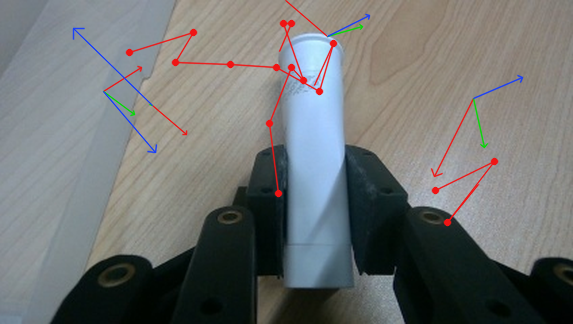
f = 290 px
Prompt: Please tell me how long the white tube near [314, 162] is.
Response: 7.9 centimetres

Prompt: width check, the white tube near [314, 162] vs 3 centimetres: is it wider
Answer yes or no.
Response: No

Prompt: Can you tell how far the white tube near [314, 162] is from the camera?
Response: 8.8 centimetres

